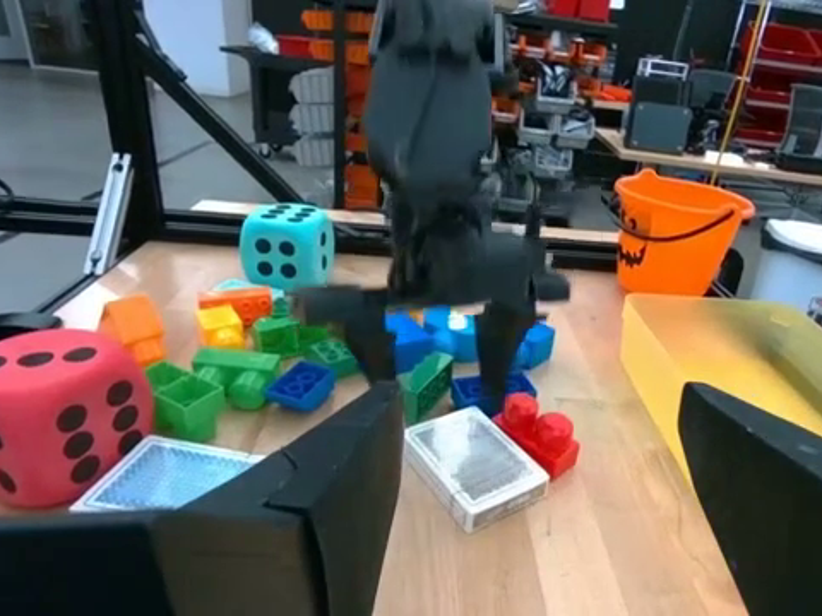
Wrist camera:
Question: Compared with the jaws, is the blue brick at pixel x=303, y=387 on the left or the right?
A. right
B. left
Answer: B

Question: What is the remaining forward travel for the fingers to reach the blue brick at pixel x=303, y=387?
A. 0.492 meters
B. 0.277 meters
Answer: B

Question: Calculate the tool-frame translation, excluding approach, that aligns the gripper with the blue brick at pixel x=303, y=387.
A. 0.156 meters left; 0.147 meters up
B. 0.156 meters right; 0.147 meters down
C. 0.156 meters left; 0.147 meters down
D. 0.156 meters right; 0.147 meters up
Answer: C

